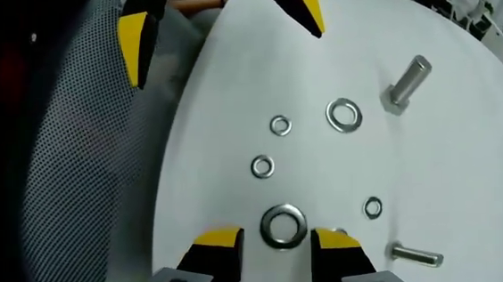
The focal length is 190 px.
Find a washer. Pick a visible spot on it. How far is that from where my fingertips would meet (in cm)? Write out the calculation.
Where the fingertips would meet: at (274, 234), depth ≈ 12.5 cm
Washer: at (289, 210), depth ≈ 14.0 cm
Ahead = object depth − fingertip depth = 14.0 − 12.5 = 1.5 cm
Right of the fingertips ≈ 1.2 cm
Down from the fingertips ≈ -1.4 cm
Total distance = √(ahead² + right² + down²) = √(1.5² + 1.2² + (-1.4)²) = 2.4 cm
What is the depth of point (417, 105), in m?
0.16
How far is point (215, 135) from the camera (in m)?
0.17
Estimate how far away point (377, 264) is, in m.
0.12
